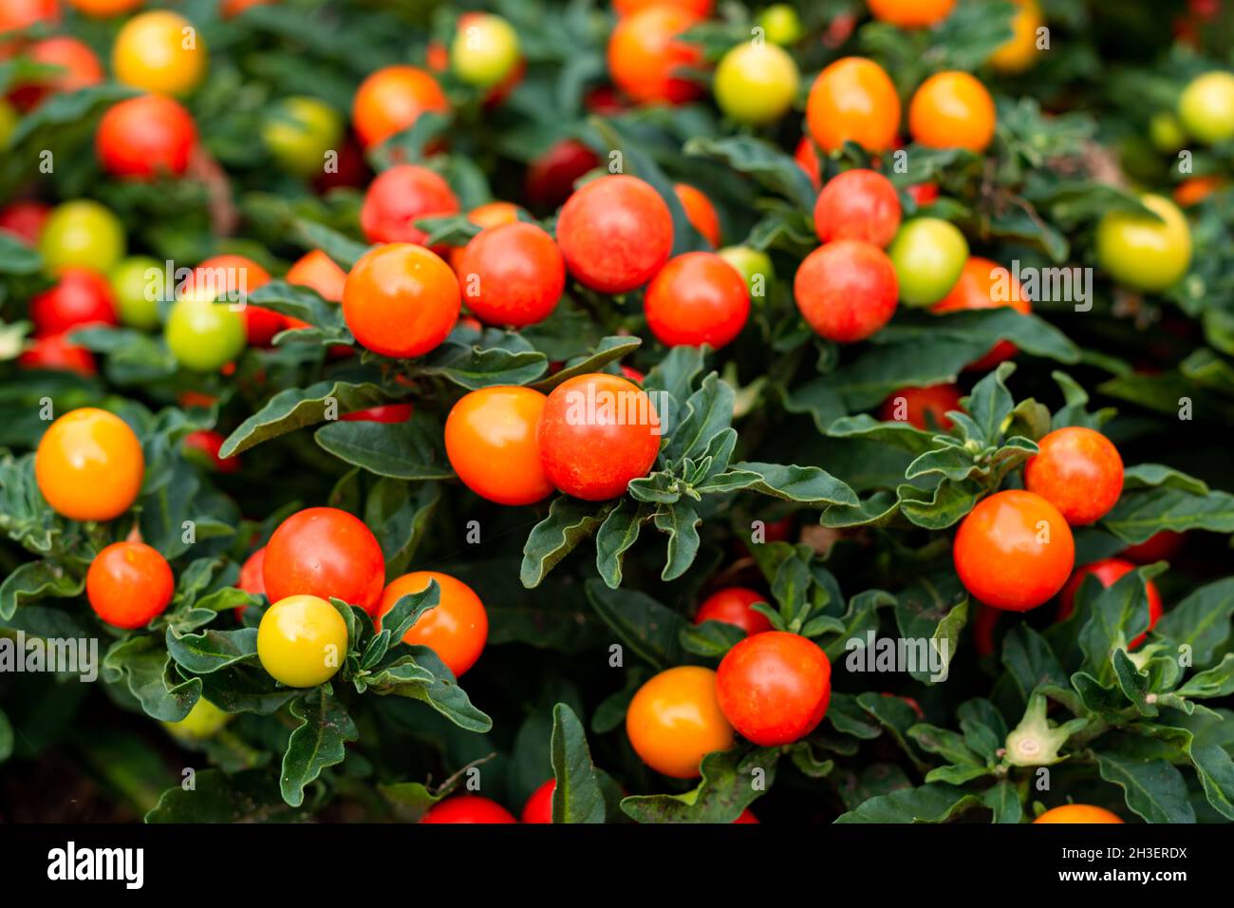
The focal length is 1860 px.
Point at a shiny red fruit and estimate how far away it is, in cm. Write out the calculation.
Position in the image: (405, 204)
Opposite edges: (361, 226), (447, 183)
Size in the image = sqrt((447 - 361)**2 + (226 - 183)**2) = 96 px
Physical size ~ 1.5 cm
Depth = focal length * physical size / size in the image = 1860 * 1.5 / 96 = 29.1 cm
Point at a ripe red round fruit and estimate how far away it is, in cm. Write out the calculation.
Position in the image: (597, 435)
Opposite edges: (568, 494), (625, 379)
Size in the image = sqrt((625 - 568)**2 + (494 - 379)**2) = 128 px
Physical size ~ 1.5 cm
Depth = focal length * physical size / size in the image = 1860 * 1.5 / 128 = 21.8 cm
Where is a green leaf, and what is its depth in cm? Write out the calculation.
Position in the image: (300, 411)
Opposite edges: (218, 450), (375, 385)
Size in the image = sqrt((375 - 218)**2 + (450 - 385)**2) = 170 px
Physical size ~ 2.2 cm
Depth = focal length * physical size / size in the image = 1860 * 2.2 / 170 = 24.1 cm
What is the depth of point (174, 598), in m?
0.247
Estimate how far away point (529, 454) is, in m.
0.231
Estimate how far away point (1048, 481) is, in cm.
23.9
